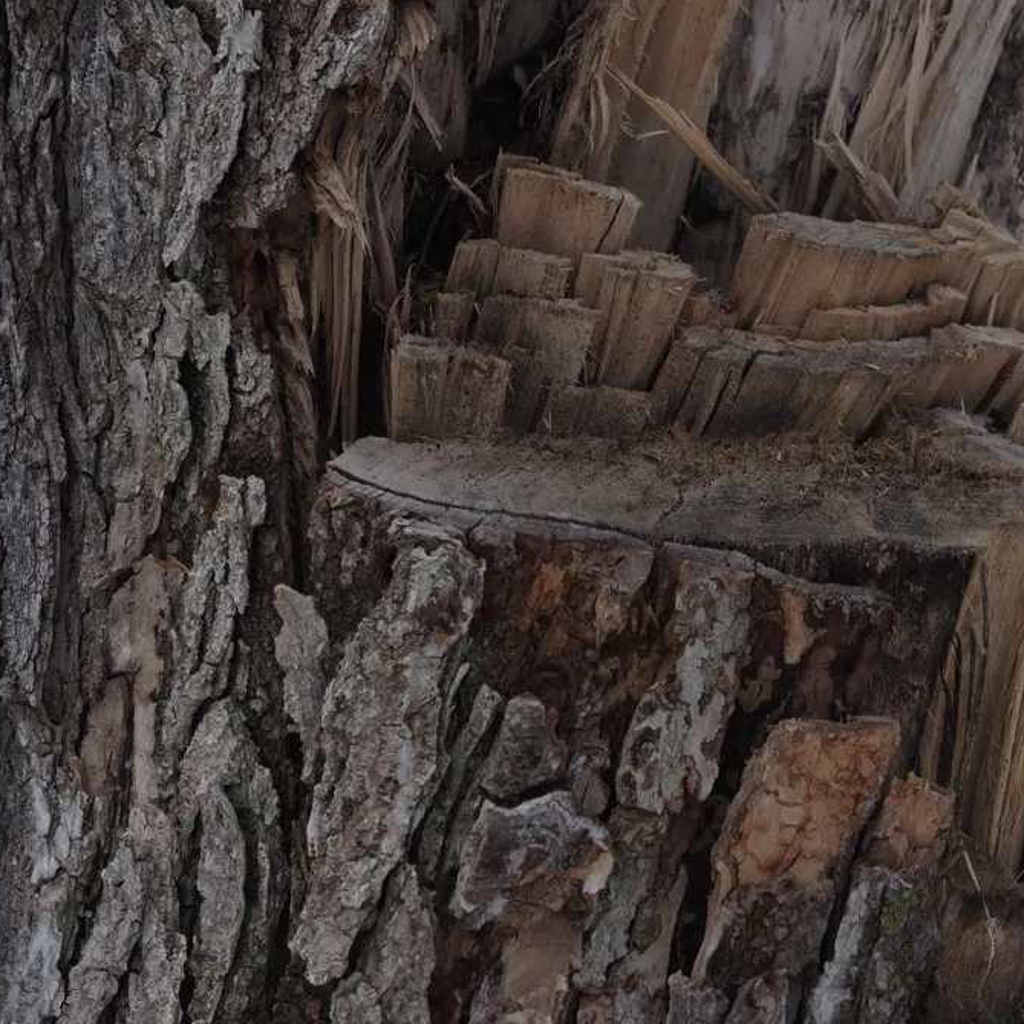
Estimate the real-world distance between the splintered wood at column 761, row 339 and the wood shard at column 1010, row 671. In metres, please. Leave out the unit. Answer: 0.156
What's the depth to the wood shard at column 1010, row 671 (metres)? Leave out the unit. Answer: 0.691
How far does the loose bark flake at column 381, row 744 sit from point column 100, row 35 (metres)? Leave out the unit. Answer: 0.258
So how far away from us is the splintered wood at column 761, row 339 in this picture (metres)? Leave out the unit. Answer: 0.741
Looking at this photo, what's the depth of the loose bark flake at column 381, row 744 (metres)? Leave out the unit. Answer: 0.649
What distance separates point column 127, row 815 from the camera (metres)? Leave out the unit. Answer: 0.684
